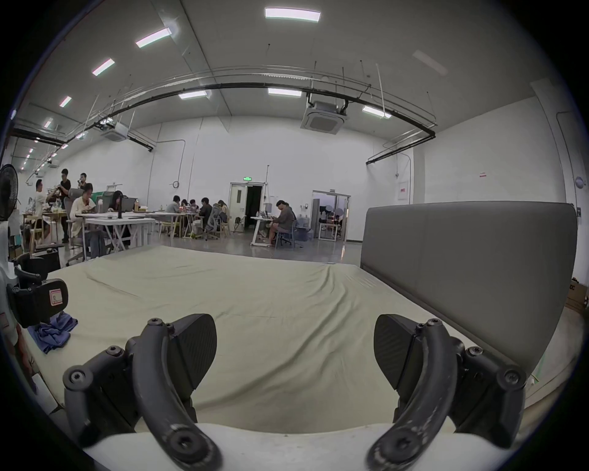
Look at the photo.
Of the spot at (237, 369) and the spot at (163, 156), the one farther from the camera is the spot at (163, 156).
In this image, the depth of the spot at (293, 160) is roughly 6.9 m.
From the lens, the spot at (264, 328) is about 0.5 m away.
